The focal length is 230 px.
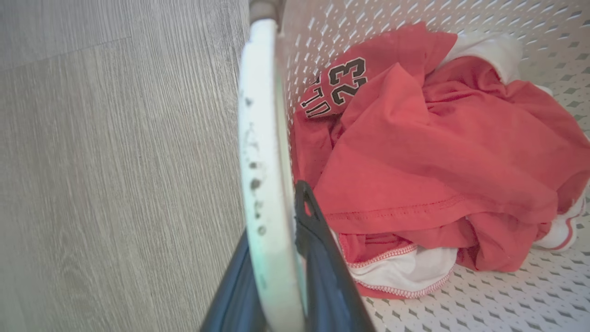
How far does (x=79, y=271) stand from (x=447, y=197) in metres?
0.347

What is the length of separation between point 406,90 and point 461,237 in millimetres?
120

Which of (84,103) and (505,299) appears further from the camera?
(84,103)

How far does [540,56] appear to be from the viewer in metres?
0.181

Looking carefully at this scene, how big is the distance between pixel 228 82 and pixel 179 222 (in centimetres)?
15.7

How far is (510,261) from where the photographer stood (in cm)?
16.1

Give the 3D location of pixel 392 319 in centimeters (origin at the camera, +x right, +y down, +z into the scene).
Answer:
(6.6, 10.9, 14.6)

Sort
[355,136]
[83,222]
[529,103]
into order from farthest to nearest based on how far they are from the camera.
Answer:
[83,222], [529,103], [355,136]

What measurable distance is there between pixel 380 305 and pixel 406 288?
0.076 ft

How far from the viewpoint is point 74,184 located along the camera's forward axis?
0.745 feet

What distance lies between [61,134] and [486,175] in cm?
38.2

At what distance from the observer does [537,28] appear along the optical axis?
171 millimetres

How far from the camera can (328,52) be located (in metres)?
0.165

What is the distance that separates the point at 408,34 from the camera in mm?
158

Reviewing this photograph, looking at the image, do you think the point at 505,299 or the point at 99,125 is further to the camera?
the point at 99,125

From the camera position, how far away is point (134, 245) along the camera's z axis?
0.227 m

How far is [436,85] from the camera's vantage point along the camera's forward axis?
175 millimetres

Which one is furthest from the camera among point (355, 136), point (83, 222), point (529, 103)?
point (83, 222)

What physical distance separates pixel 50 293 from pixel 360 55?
38.2 centimetres

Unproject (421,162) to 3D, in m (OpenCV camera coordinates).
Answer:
(0.079, 0.003, 0.139)

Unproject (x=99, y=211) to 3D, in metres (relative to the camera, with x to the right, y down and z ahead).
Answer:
(-0.201, 0.057, 0.227)

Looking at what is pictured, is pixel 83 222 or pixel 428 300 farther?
pixel 83 222

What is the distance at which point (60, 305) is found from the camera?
22.0 centimetres
